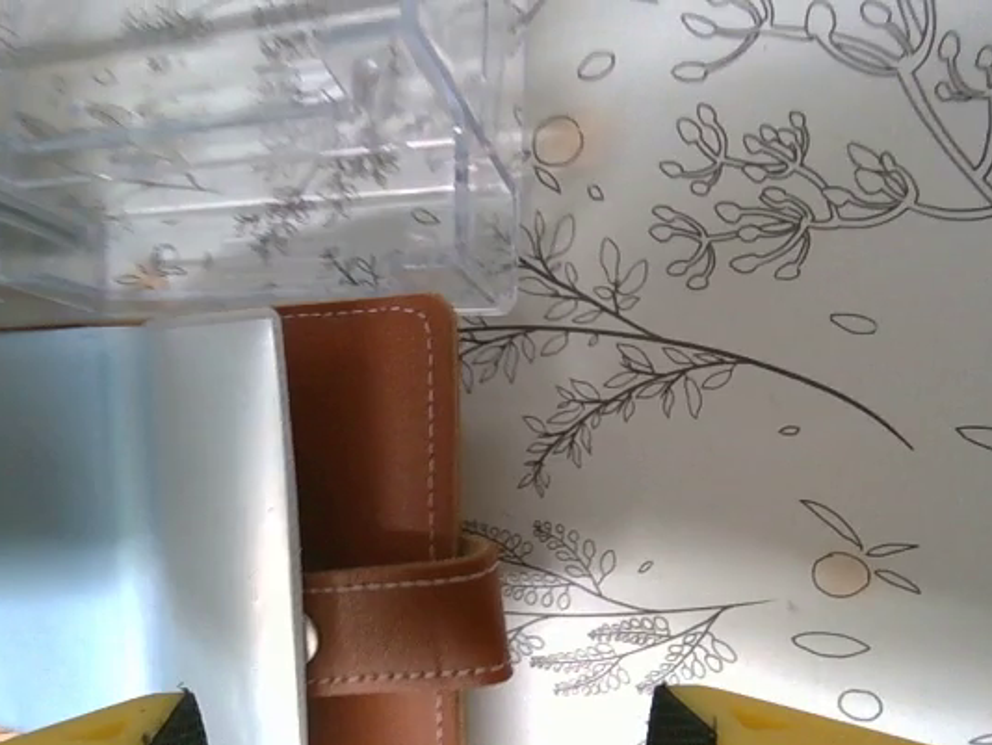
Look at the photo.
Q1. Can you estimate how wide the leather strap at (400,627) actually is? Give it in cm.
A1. Something like 2.0 centimeters.

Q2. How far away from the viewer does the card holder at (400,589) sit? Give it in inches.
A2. Maybe 4.6 inches.

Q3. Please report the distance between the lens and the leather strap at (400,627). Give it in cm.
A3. Depth: 11.7 centimeters.

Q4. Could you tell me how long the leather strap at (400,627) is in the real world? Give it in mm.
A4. Maybe 31 millimeters.

